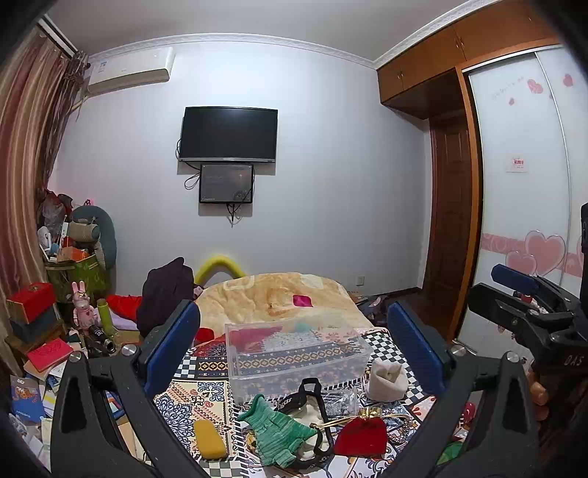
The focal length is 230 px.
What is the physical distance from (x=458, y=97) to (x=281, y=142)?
171.6 cm

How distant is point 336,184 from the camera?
1884mm

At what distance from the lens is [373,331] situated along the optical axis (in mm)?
540

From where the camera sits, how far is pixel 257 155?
159.2cm

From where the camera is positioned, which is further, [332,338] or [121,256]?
[121,256]

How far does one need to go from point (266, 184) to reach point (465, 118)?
2073 millimetres

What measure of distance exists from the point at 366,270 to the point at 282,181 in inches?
45.75

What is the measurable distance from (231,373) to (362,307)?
1536 millimetres

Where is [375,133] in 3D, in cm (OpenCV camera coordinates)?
(78.5, -101.2, 193.3)

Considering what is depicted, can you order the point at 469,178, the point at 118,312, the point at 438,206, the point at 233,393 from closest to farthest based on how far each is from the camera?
the point at 233,393 < the point at 118,312 < the point at 469,178 < the point at 438,206

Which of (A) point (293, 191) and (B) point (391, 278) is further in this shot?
(B) point (391, 278)

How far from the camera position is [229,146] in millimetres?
1518

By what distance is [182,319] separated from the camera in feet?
0.30

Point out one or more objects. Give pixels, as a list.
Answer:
- clear box [294, 353]

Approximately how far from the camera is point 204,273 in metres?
1.64

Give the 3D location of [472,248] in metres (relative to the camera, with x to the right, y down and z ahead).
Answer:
(1.137, 0.067, 1.120)

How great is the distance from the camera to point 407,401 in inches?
11.34

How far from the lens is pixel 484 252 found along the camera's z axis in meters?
1.06
